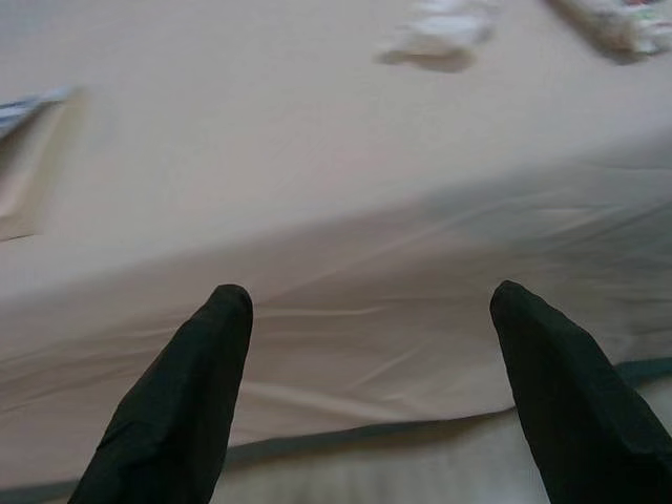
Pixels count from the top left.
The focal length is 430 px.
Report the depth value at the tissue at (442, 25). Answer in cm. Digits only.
34.2
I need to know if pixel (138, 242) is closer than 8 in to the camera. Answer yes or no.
no
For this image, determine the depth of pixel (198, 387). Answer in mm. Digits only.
68
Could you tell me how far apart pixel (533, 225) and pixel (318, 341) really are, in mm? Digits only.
143
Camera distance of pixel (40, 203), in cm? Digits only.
28.6
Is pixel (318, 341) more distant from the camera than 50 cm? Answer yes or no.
no
